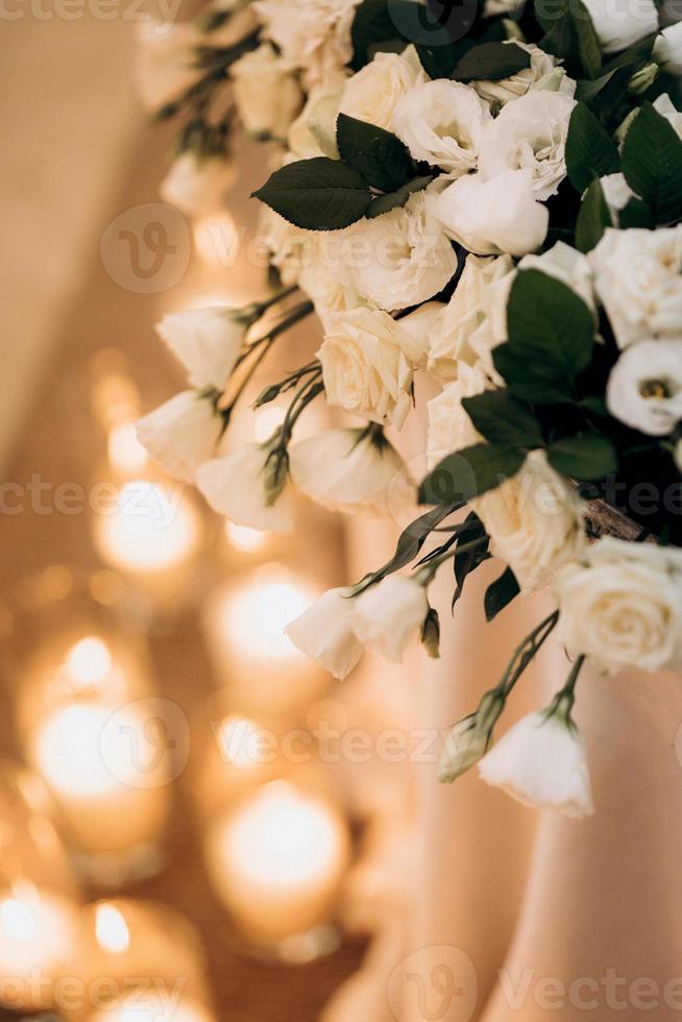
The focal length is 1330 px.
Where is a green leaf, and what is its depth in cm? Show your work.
Pixel: (317, 194)
Opposite edges: (253, 192), (370, 197)
Span in pixels = sqrt((370 - 253)^2 + (197 - 192)^2) = 117 px
Actual span ≈ 5.0 cm
Distance = focal length * actual span / span in pixels = 1330 * 5.0 / 117 = 56.8 cm
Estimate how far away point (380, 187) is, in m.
0.578
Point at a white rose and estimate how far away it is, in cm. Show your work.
Pixel: (534, 521)
Opposite edges: (531, 452), (540, 587)
Span in pixels = sqrt((540 - 531)^2 + (587 - 452)^2) = 135 px
Actual span ≈ 5.1 cm
Distance = focal length * actual span / span in pixels = 1330 * 5.1 / 135 = 50.2 cm
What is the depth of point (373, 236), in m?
0.577
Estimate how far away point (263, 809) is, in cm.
84.8
